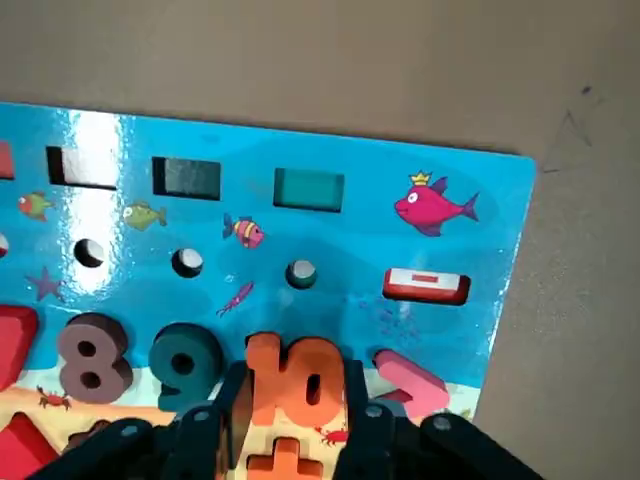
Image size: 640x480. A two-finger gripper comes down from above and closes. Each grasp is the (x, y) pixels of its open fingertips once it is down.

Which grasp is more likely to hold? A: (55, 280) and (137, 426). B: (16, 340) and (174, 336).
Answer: A

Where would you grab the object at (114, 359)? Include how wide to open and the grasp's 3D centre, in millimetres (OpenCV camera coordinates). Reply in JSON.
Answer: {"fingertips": [[86, 430], [111, 275]], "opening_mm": 83, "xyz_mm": [-101, 53, 175]}

